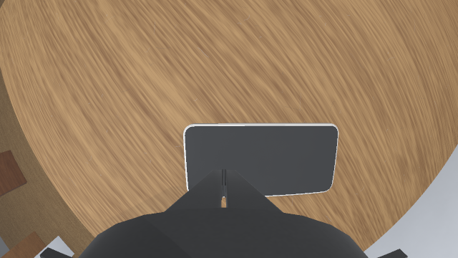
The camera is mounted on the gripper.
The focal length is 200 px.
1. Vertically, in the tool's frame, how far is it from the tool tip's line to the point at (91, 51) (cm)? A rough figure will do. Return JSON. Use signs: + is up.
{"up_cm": 11}
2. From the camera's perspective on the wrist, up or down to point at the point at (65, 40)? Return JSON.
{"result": "up"}
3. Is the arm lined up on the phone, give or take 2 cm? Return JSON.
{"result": false}
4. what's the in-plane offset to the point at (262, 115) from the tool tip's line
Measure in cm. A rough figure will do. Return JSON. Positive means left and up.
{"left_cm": -4, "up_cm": 4}
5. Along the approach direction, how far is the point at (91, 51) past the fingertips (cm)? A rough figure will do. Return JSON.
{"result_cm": 6}
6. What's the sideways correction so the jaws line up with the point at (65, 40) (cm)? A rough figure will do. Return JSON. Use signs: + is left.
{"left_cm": 20}
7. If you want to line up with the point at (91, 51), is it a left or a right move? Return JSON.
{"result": "left"}
